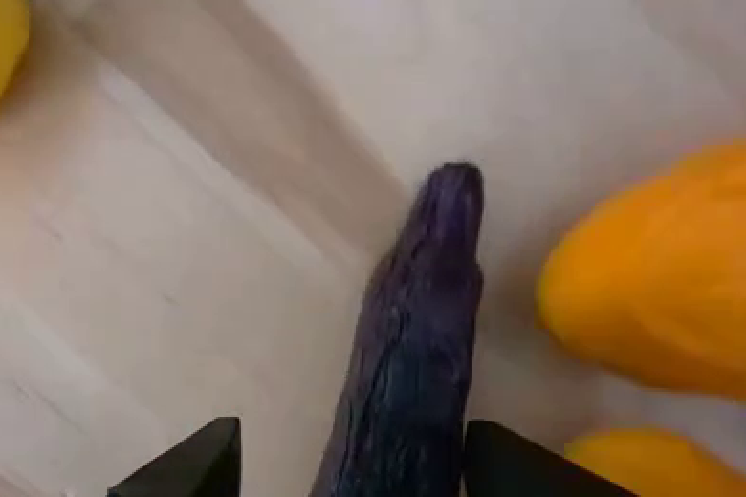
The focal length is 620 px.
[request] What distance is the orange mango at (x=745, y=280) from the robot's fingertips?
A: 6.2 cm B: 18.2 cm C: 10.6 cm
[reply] A
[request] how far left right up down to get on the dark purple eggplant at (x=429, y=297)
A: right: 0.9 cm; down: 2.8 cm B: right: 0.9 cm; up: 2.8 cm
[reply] B
